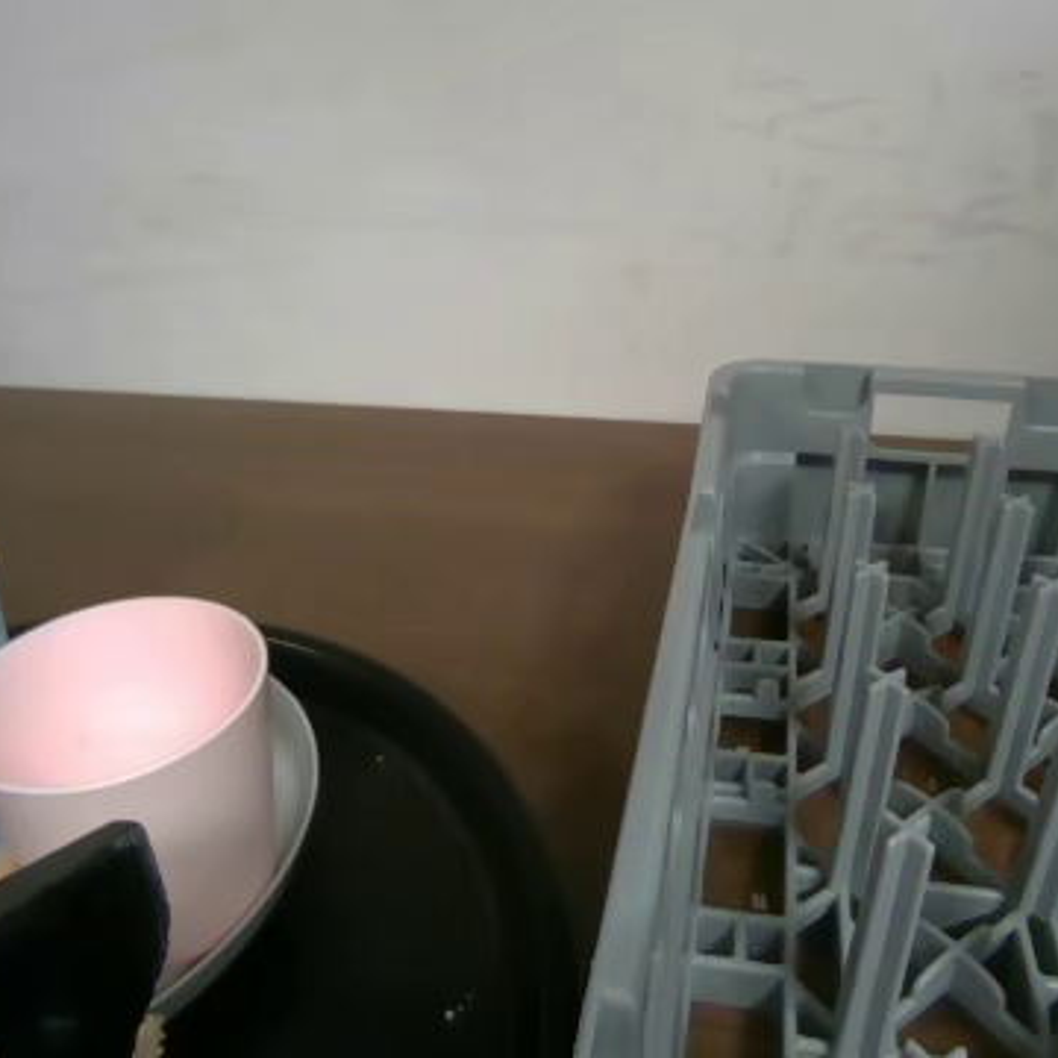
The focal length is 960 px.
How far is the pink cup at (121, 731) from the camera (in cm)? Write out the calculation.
Physical size: about 8.8 cm
Opposite edges: (4, 650), (274, 838)
Apparent size = sqrt((274 - 4)^2 + (838 - 650)^2) = 329 px
Depth = focal length * physical size / apparent size = 960 * 8.8 / 329 = 25.7 cm
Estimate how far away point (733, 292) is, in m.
0.580
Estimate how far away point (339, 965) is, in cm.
27.2
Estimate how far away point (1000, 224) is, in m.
0.542
